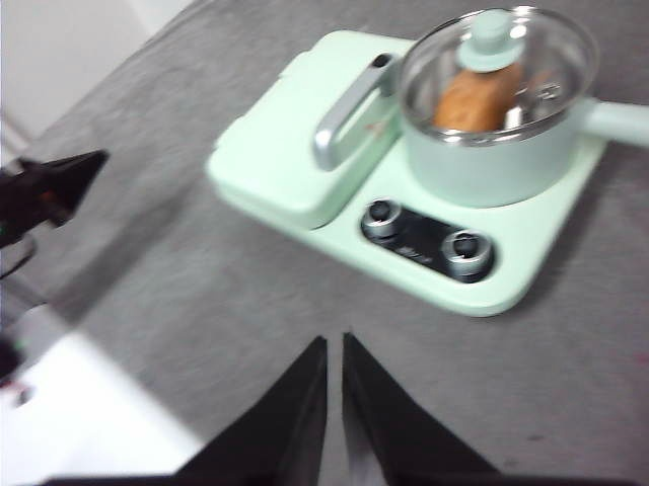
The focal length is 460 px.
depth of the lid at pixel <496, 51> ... 13.9 inches
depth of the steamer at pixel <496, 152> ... 13.9 inches
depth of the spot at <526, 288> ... 14.8 inches
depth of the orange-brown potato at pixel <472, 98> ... 14.8 inches
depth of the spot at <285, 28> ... 30.8 inches
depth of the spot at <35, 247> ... 25.1 inches
